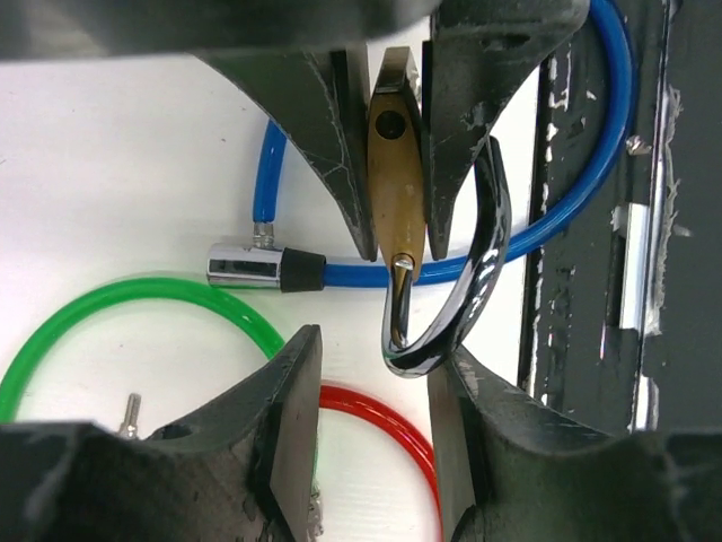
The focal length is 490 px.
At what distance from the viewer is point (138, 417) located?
0.285 meters

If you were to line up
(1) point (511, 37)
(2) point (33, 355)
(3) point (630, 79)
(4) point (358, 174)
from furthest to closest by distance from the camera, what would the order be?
(2) point (33, 355)
(3) point (630, 79)
(4) point (358, 174)
(1) point (511, 37)

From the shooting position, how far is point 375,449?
0.279 meters

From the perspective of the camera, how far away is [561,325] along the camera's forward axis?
10.57 inches

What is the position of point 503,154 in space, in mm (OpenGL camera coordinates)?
(79, 64, -266)

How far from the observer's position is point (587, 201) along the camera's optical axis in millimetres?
257

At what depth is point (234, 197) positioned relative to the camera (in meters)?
0.275

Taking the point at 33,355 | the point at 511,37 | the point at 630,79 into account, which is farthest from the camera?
the point at 33,355

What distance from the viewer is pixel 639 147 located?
0.259 m

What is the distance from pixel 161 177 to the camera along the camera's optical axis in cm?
27.7

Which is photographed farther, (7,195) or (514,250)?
(7,195)

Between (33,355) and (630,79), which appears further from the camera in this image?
(33,355)

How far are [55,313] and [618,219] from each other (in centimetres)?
31.7

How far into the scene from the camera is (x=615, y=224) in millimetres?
263

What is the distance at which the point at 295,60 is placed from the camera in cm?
8.9

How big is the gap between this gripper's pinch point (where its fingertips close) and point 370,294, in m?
0.125

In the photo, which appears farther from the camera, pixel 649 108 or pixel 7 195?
pixel 7 195

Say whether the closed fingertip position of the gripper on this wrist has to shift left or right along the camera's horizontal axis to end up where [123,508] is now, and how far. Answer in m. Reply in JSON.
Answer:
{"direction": "left", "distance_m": 0.024}

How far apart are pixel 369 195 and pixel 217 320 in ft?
0.531

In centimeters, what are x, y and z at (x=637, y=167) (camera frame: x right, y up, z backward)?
(15.2, 5.7, -26.0)

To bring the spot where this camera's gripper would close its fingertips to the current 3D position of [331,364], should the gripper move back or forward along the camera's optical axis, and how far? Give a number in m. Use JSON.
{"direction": "forward", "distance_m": 0.128}

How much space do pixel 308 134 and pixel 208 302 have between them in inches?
6.71

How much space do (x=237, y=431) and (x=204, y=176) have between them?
22.7 cm

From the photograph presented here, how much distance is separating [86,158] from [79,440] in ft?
0.947

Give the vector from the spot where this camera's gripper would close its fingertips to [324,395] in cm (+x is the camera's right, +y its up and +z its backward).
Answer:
(-2.4, -5.0, -12.1)

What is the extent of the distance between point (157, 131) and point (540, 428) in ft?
0.877

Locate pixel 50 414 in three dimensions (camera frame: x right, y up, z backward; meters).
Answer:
(-0.180, -0.084, -0.289)
